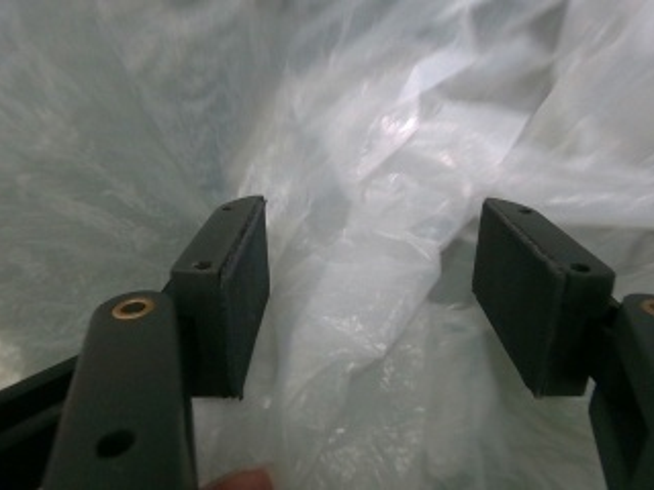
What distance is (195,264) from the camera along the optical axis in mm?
82

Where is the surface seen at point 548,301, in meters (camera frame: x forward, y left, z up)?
(0.081, -0.042, -0.011)

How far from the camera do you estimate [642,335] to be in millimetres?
66

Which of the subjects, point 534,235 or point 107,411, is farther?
point 534,235

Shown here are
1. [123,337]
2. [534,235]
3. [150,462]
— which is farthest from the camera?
[534,235]

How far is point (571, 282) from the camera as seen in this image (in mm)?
76

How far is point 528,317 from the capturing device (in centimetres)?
8.9

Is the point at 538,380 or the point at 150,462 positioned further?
the point at 538,380

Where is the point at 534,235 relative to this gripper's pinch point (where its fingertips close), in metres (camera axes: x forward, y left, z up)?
(-0.016, -0.034, -0.003)

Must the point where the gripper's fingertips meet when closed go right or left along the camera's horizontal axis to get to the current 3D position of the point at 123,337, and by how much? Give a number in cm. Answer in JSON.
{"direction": "left", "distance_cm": 4.1}

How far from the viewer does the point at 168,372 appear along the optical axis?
0.206 feet

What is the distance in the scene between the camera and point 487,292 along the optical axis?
112 mm

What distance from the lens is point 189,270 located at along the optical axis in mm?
80

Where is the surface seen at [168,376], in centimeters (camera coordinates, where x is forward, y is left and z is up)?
(6.2, 2.2, -1.8)

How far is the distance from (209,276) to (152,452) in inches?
1.31

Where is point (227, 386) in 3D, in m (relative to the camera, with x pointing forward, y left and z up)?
(0.085, 0.019, -0.027)

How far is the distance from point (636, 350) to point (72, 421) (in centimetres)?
7.9

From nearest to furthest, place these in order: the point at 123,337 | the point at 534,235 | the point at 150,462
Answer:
the point at 150,462 → the point at 123,337 → the point at 534,235

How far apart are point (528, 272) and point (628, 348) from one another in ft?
0.080

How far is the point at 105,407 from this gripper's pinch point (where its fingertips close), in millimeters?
68

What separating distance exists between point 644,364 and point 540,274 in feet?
0.082

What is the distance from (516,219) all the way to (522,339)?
0.089 feet

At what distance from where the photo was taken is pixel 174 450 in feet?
0.168

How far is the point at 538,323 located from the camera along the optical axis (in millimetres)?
84

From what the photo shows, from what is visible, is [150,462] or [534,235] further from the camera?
[534,235]
